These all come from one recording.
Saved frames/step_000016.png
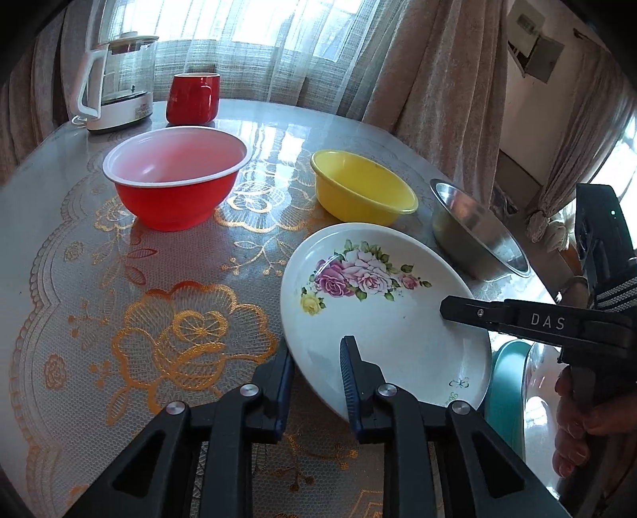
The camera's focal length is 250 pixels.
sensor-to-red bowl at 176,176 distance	181 millimeters
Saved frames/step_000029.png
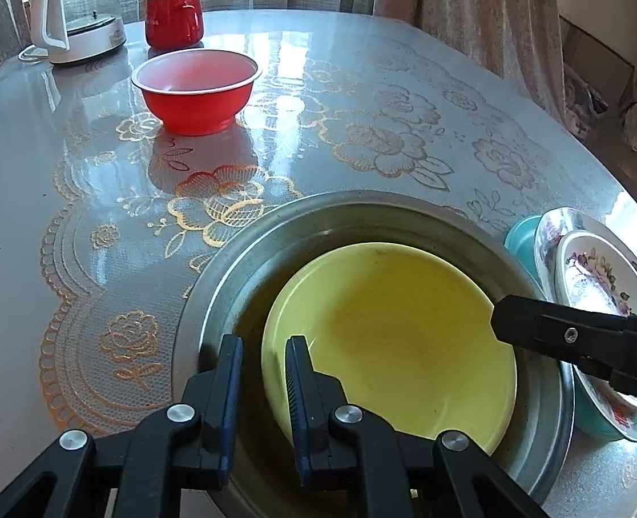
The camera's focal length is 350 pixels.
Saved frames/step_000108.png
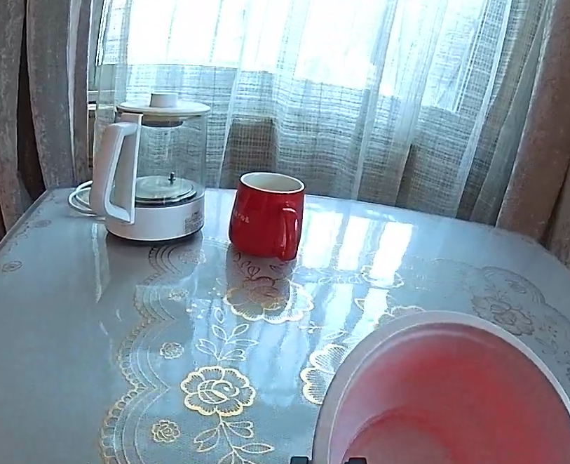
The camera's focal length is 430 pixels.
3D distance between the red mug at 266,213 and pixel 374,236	223 millimeters
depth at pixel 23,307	372 millimeters
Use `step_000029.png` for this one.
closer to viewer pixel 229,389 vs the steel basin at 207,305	Pixel 229,389
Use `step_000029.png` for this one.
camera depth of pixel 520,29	911 millimeters
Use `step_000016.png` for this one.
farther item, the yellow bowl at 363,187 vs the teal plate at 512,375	The yellow bowl
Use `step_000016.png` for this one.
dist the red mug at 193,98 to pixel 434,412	424 millimeters
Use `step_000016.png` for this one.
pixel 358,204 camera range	197 millimeters
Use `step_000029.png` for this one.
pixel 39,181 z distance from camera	216 millimeters
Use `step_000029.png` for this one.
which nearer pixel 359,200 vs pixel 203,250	Pixel 359,200
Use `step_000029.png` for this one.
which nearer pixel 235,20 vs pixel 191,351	Pixel 191,351
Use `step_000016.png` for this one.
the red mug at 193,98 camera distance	253 millimeters
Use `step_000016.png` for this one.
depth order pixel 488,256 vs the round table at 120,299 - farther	Pixel 488,256
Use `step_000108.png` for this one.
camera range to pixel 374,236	654 millimeters
